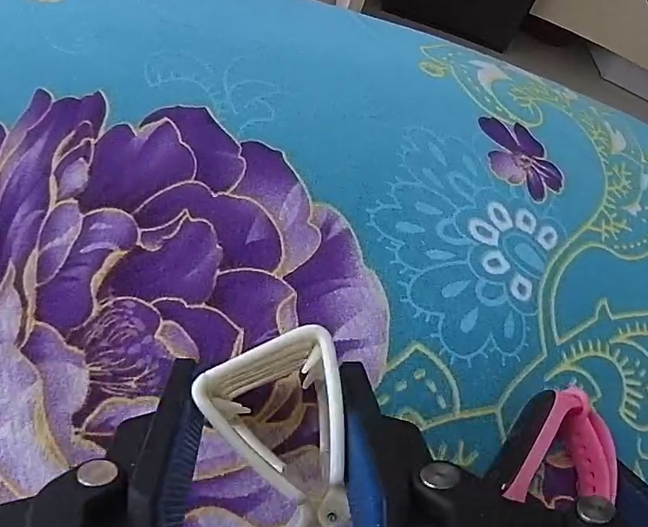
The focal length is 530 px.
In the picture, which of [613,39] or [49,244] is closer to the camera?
[49,244]

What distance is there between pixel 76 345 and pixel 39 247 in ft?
0.118

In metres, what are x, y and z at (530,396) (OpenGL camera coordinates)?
(0.073, -0.047, -0.172)

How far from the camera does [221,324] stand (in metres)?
0.155

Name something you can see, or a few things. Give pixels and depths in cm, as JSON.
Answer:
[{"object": "wristband", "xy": [587, 446], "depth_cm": 15.6}, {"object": "white plastic clip", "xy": [296, 422], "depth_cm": 14.6}, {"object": "floral blanket", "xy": [167, 112], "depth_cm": 19.0}]

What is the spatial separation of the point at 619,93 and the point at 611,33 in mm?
222

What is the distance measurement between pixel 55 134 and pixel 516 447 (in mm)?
190

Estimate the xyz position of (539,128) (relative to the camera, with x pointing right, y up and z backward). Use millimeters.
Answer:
(109, 66, -242)

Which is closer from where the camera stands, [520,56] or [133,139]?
[133,139]

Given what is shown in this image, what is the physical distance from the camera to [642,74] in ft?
3.918

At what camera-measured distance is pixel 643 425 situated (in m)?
0.181

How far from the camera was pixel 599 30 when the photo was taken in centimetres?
106.6

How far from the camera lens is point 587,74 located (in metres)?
1.223

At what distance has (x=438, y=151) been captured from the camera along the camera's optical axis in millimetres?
215

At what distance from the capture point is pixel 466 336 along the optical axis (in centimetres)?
17.5

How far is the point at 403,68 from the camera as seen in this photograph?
0.782 feet

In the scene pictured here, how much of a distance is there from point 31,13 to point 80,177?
10.9 centimetres

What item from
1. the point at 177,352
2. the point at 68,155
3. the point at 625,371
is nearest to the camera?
the point at 177,352
